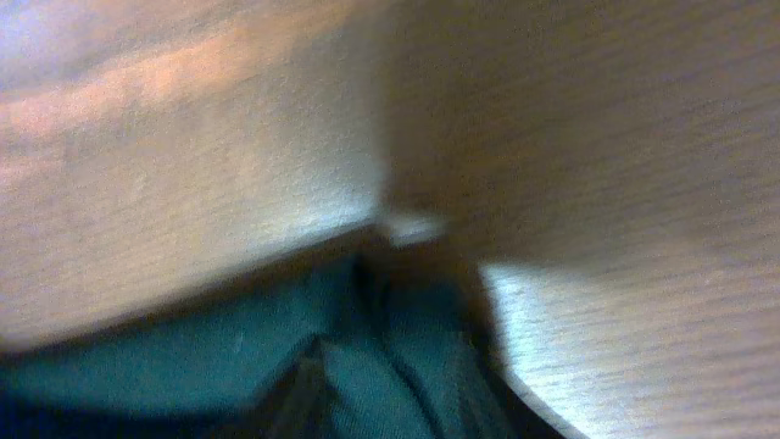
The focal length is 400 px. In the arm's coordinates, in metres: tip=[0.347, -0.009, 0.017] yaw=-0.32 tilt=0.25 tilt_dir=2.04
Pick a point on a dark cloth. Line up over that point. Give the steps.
Dark cloth: at (334, 357)
Going straight down, the gripper lands at: (400, 315)
Gap right in the picture ≈ -0.022 m
Gap up in the picture ≈ -0.018 m
Picture right, in the arm's axes = (cos(yaw), sin(yaw)) = (cos(-0.32), sin(-0.32)) = (0.949, -0.315)
Picture up, in the arm's axes = (-sin(yaw), cos(yaw)) = (0.315, 0.949)
Move = gap right · picture right + gap up · picture up = -0.022 · (0.949, -0.315) + (-0.018) · (0.315, 0.949) = (-0.027, -0.010) m
Target = tip + move = (0.347, -0.009) + (-0.027, -0.010) = (0.320, -0.019) m
Length of the move = √((-0.027)² + (-0.010)²) = 0.029 m
Already lined up (within 0.02 m)? 0.029 ≥ 0.02, so no
